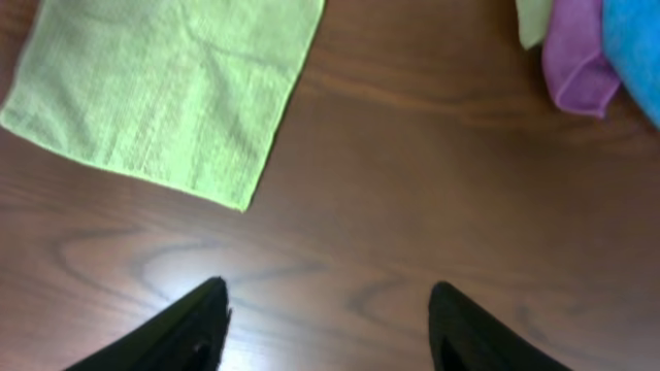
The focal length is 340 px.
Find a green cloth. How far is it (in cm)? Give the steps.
Location: (155, 82)
Edge pixels: (33, 31), (285, 106)
Apparent size = √((285 - 33)² + (106 - 31)²) = 263 px
Real size ≈ 30.2 cm
Distance = focal length × real size / apparent size = 340 × 30.2 / 263 = 39.0 cm
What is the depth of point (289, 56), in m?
0.368
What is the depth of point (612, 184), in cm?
35.1
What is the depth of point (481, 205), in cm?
35.2
